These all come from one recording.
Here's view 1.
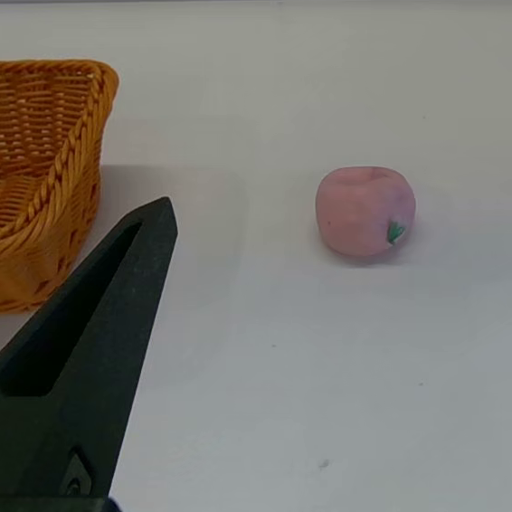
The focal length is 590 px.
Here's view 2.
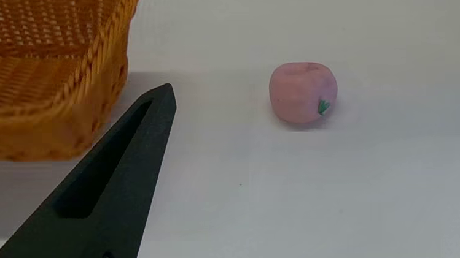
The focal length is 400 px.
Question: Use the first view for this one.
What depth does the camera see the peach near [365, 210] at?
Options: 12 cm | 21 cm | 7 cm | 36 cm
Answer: 36 cm

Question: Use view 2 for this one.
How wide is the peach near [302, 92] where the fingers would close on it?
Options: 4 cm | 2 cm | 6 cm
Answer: 6 cm

